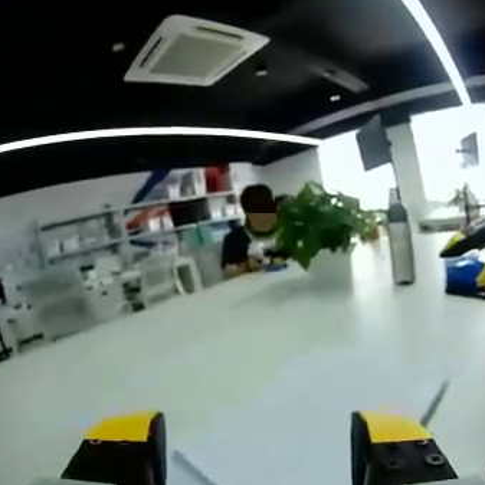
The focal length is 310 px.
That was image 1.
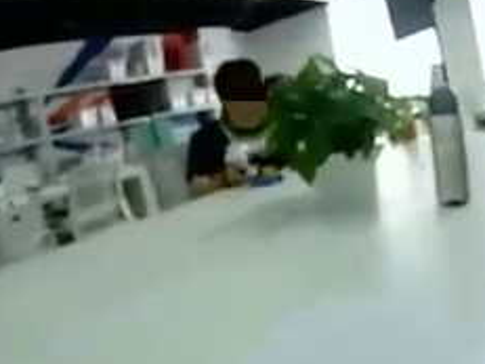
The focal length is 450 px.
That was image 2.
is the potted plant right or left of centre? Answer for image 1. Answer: right
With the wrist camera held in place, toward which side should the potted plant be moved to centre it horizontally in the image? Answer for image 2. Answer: left
